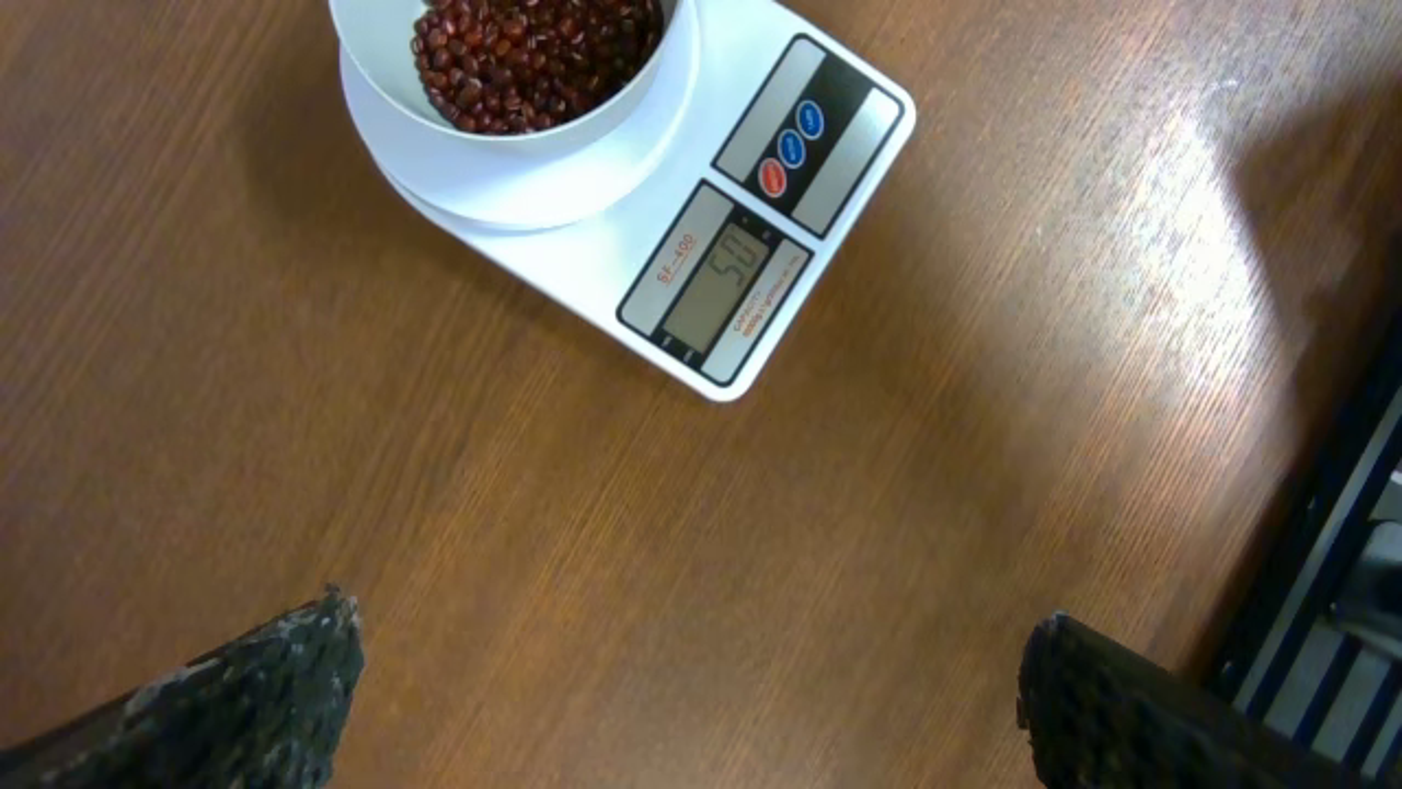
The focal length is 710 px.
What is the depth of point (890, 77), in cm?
31.4
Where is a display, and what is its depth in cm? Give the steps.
Pixel: (728, 270)
Edges: (684, 340), (750, 234)
Size in the image = √((750 - 684)² + (340 - 234)²) = 125 px
Real size ≈ 5.2 cm
Depth = focal length · real size / size in the image = 710 · 5.2 / 125 = 29.5 cm
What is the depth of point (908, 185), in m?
0.311
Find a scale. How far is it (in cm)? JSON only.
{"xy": [673, 226], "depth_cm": 29.0}
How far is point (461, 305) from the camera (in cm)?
31.3
